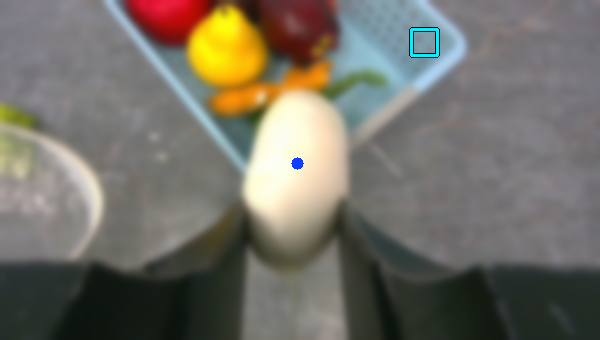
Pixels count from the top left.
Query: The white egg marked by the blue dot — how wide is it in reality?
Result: 0.049 m
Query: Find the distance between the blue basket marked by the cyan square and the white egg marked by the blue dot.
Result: 0.210 m
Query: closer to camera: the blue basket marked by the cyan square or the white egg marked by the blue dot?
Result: the white egg
